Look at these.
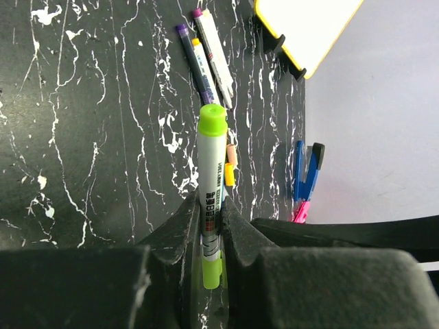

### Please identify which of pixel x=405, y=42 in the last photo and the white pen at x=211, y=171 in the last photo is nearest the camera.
white pen at x=211, y=171 in the last photo

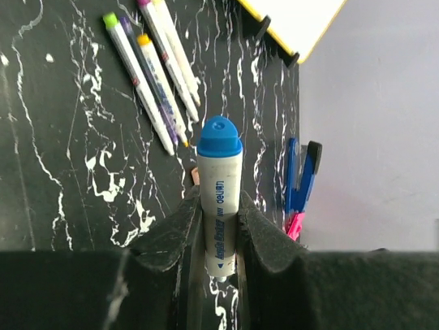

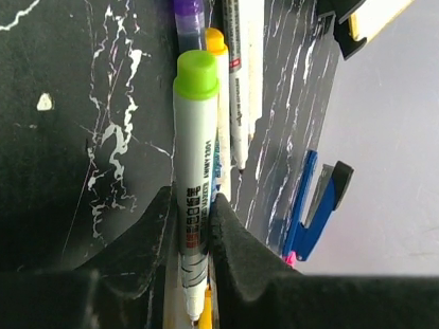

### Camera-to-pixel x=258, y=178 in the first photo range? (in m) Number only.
0.474

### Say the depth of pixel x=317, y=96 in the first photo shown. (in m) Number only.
0.727

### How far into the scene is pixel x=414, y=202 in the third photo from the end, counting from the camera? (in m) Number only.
0.646

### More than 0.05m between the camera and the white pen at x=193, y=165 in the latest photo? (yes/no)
Yes

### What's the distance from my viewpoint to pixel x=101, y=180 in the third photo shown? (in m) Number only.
0.122

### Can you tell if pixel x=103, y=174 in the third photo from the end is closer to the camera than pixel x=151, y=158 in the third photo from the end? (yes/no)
Yes

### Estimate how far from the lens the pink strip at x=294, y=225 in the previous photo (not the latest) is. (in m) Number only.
0.676

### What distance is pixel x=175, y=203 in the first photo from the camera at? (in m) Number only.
0.293

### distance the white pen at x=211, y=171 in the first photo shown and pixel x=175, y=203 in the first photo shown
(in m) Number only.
0.195

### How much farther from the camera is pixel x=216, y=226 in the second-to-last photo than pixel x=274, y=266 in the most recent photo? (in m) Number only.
0.036

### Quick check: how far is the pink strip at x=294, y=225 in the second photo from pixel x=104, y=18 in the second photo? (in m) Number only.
0.563

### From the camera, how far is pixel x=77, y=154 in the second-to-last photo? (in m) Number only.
0.217

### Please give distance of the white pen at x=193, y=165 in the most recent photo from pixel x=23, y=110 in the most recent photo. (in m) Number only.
0.042

